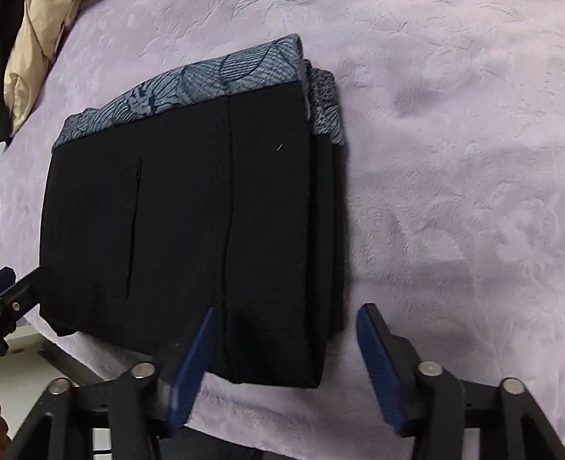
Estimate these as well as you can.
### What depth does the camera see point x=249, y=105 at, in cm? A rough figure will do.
approx. 16 cm

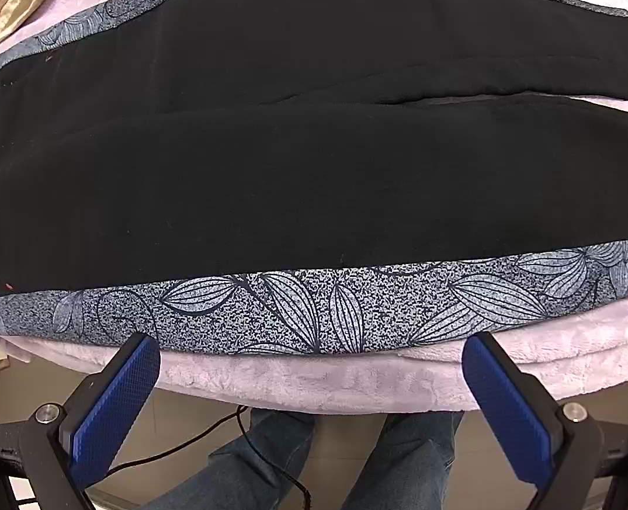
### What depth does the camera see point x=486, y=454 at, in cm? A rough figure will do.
approx. 73 cm

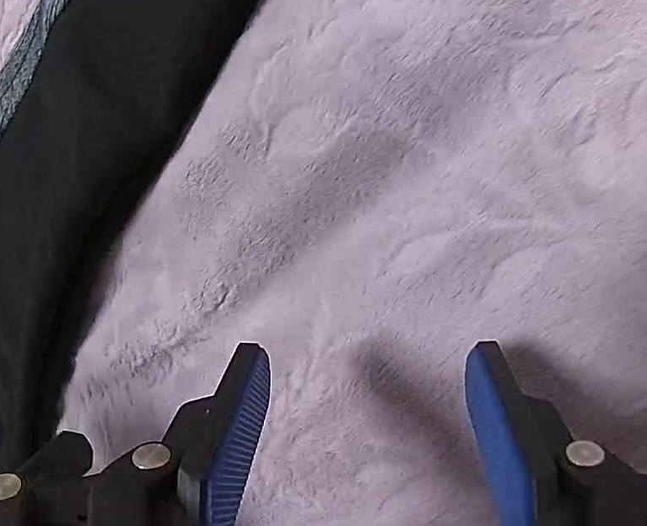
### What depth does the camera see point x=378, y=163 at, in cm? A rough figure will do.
approx. 13 cm

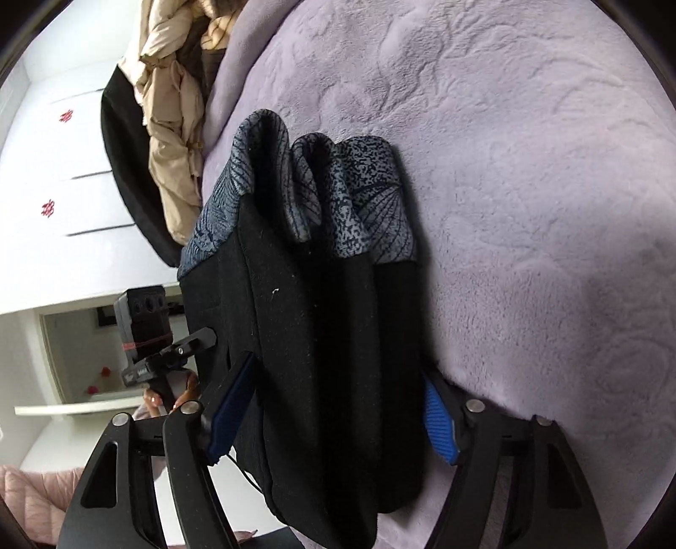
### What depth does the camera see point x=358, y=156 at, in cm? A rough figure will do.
approx. 9 cm

